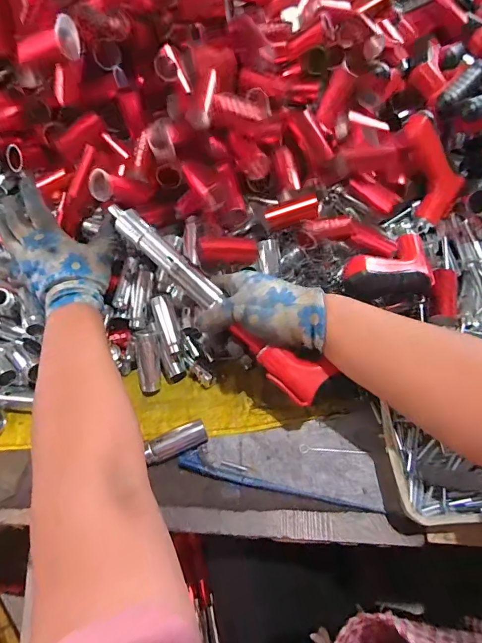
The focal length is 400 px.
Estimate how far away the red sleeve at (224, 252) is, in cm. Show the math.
Opposite edges: (199, 250), (258, 250)
Real span across the line of sight ~ 6.2 cm
Span in the image = 258 - 199 = 59 px
Distance = focal length * real span / span in the image = 400 * 6.2 / 59 = 42.0 cm
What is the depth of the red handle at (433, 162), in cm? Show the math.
Opposite edges: (419, 112), (437, 224)
Real span across the line of sight ~ 14.3 cm
Span in the image = sqrt((437 - 419)**2 + (224 - 112)**2) = 113 px
Distance = focal length * real span / span in the image = 400 * 14.3 / 113 = 50.6 cm
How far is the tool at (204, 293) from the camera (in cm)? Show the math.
Opposite edges: (107, 208), (326, 381)
Real span across the line of sight ~ 28.4 cm
Span in the image = sqrt((326 - 107)**2 + (381 - 208)**2) = 279 px
Distance = focal length * real span / span in the image = 400 * 28.4 / 279 = 40.7 cm
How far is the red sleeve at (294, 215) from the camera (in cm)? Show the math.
Opposite edges: (265, 221), (319, 203)
Real span across the line of sight ~ 6.5 cm
Span in the image = sqrt((319 - 265)**2 + (221 - 203)**2) = 57 px
Distance = focal length * real span / span in the image = 400 * 6.5 / 57 = 45.6 cm
